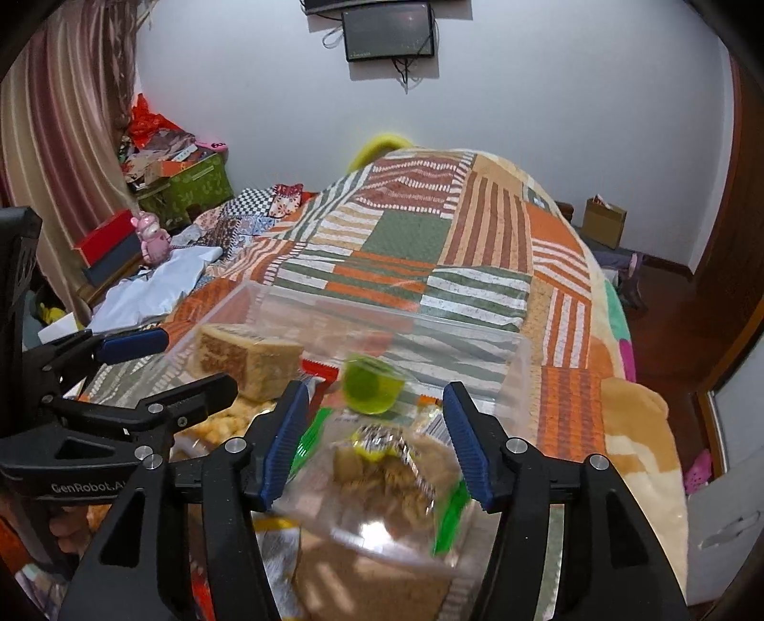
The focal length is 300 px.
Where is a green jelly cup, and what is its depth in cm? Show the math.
Position in the image: (369, 384)
Edge pixels: (341, 378), (399, 394)
Apparent size = √((399 - 341)² + (394 - 378)²) = 60 px
Real size ≈ 4.5 cm
Depth = focal length · real size / apparent size = 300 · 4.5 / 60 = 22.5 cm
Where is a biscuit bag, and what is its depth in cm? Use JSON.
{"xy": [382, 472], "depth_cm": 12.5}
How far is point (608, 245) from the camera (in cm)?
101.1
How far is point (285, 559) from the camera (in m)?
0.13
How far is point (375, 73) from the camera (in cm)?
102.9
